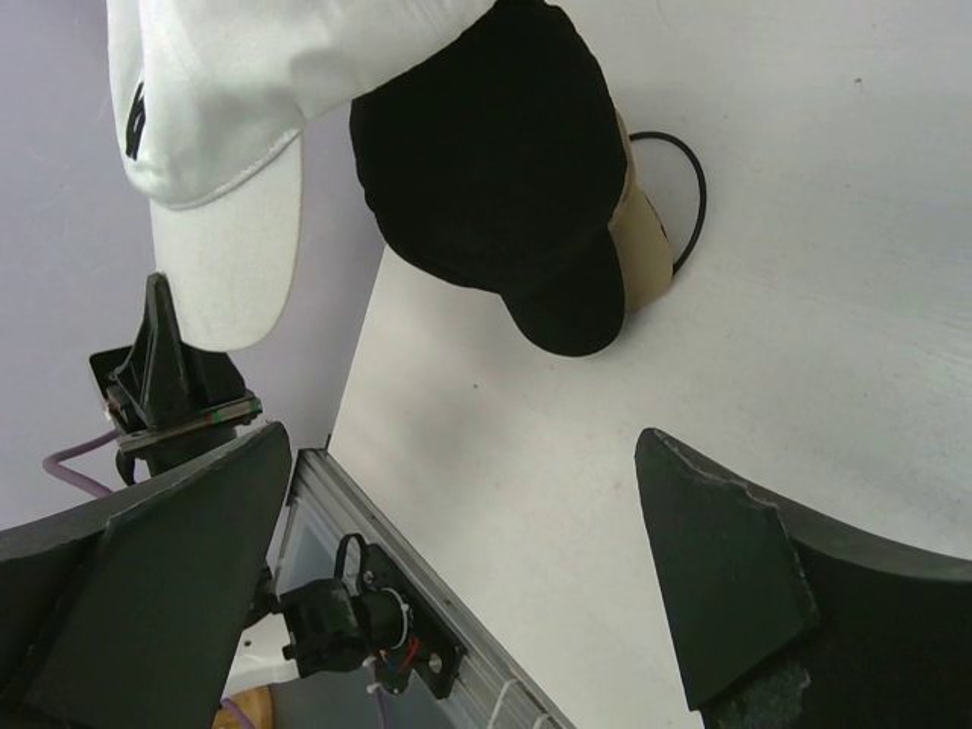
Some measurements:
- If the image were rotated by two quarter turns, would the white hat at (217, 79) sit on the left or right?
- right
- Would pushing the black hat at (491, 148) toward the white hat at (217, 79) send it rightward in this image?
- no
